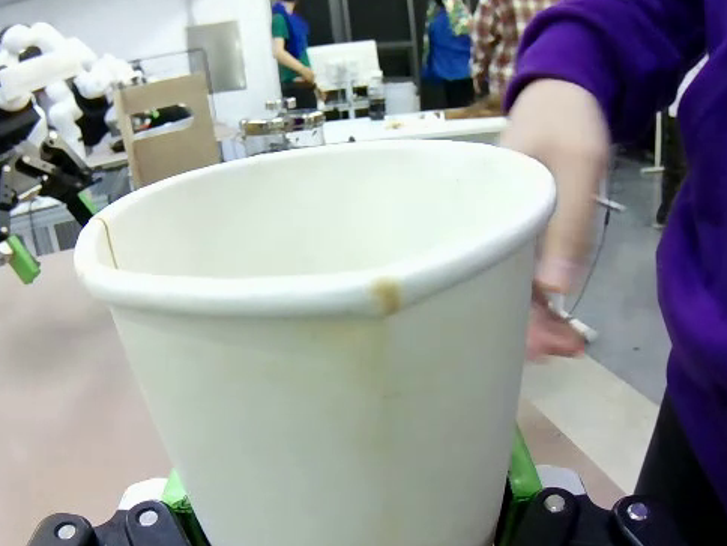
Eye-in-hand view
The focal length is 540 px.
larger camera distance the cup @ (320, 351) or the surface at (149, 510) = the surface at (149, 510)
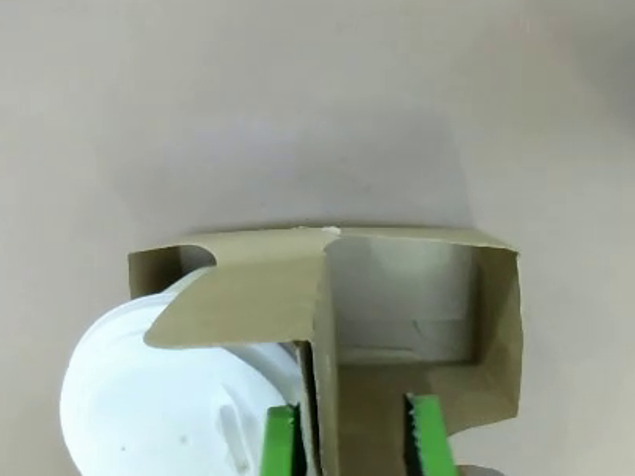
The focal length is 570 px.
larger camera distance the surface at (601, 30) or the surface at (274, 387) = the surface at (601, 30)
